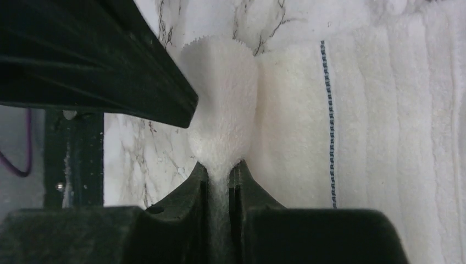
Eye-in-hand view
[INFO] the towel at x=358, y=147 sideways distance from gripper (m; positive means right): +0.082
